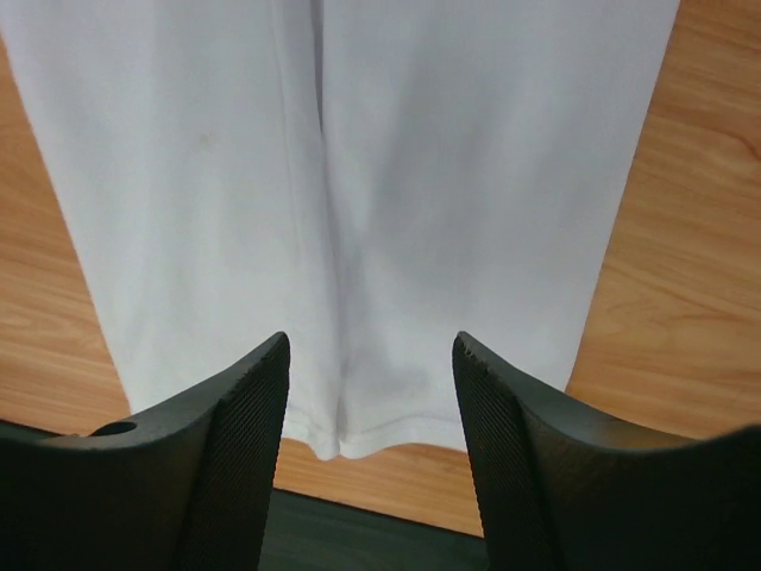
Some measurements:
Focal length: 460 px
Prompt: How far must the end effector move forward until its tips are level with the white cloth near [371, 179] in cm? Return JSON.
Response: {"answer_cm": 6.1}

